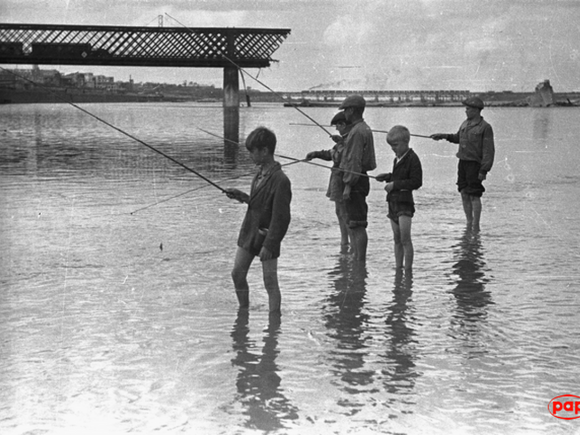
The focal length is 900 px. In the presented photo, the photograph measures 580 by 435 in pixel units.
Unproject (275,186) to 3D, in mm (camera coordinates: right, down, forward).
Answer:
(-93, -195, 5758)

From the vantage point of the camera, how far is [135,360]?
17.2ft

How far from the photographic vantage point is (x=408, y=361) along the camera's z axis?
5239mm

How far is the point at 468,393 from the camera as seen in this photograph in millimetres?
4692

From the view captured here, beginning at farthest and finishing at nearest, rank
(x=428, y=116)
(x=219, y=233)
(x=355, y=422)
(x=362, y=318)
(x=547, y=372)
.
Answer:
(x=428, y=116) > (x=219, y=233) > (x=362, y=318) > (x=547, y=372) > (x=355, y=422)

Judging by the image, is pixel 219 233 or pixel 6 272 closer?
pixel 6 272

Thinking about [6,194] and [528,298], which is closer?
[528,298]

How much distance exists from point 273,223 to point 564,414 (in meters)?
2.15

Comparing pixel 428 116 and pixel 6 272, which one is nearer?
pixel 6 272

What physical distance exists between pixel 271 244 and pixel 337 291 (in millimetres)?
1537

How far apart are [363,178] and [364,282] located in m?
0.99

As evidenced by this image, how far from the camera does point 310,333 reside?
19.3 ft

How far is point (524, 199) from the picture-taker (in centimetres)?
1351

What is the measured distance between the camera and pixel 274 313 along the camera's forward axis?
6.27m

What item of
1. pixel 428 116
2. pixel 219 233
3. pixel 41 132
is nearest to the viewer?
pixel 219 233

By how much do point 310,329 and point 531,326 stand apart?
1.48 metres

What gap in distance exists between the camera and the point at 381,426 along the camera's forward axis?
13.9ft

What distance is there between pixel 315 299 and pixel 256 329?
3.31 ft

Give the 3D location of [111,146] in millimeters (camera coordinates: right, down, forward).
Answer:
(-5334, -2114, 26886)

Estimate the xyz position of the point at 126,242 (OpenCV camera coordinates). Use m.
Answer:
(-1.69, 0.26, 9.33)

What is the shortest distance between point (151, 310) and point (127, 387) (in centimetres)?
172

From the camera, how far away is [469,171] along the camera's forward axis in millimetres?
10158

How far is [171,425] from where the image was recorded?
424 cm
